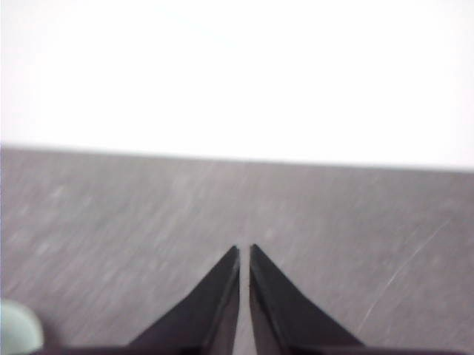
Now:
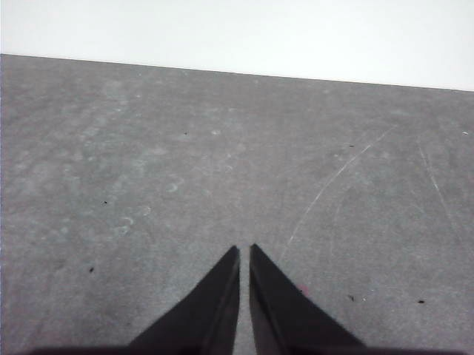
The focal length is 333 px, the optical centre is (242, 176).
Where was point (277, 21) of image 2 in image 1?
[324, 119]
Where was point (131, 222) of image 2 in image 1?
hidden
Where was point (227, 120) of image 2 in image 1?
[279, 216]
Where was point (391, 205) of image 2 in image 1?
[439, 320]
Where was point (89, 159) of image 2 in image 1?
[162, 260]
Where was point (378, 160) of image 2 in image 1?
[426, 264]
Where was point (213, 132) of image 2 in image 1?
[266, 230]
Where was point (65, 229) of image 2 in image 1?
hidden
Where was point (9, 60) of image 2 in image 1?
[96, 154]
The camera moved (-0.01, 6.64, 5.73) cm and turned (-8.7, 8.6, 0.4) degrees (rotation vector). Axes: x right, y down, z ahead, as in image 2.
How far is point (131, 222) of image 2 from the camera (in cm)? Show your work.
Same point in image 1: hidden, so can't triangulate
Estimated depth ≈ 30.4 cm
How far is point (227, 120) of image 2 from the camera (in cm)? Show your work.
Same point in image 1: (279, 216)
Lens distortion: small
Without the rotation = (279, 216) rotated by (8.7, -8.6, -0.4) degrees = (229, 165)
Shift in y = 165 − 120 = 45 px
Pixels from centre = 165 − 176 = -11 px
Depth = (focal length × move down − pixels from centre × move ahead) / shift = (333 × 6.64 − (-11) × 5.73) / 45 = (2211.12 − (-63.03)) / 45 = 2274.15 / 45 = 50.5 cm
